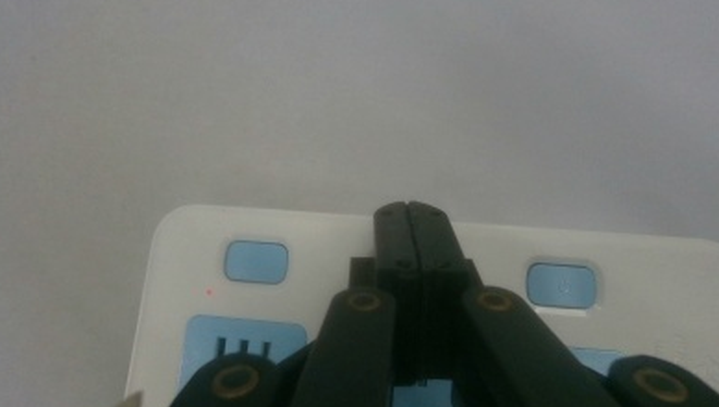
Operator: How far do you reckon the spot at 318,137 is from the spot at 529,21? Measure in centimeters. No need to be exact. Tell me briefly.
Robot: approx 9 cm
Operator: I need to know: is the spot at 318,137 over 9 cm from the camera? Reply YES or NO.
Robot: YES
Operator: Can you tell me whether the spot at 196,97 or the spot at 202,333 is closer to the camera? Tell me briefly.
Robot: The spot at 202,333 is nearer the lens.
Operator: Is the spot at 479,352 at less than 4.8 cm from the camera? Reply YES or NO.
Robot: NO
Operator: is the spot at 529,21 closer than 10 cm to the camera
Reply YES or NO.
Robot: NO
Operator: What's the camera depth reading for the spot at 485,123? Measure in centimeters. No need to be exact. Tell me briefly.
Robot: The camera is 15 cm from the spot at 485,123.
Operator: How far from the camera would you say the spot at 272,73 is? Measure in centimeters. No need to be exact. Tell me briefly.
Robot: Close to 16 cm.
